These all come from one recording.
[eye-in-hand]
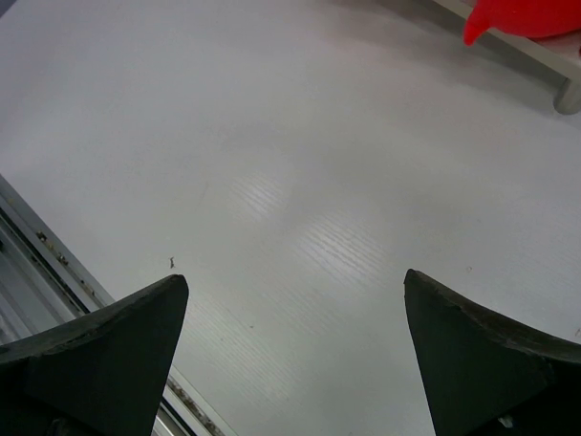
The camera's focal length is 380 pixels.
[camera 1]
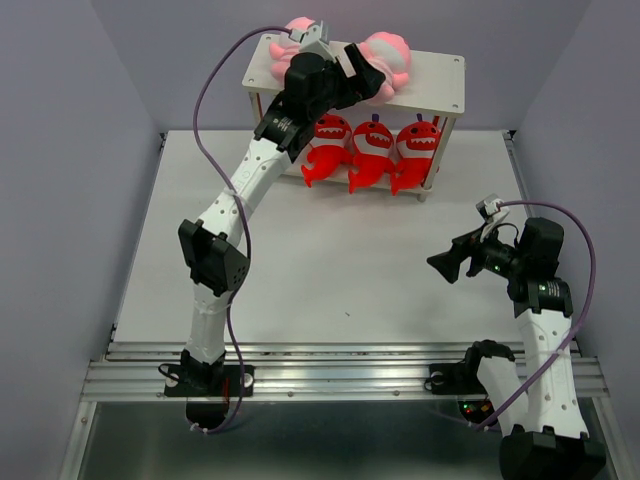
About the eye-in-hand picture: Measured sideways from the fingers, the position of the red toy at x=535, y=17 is 17.7 cm right.
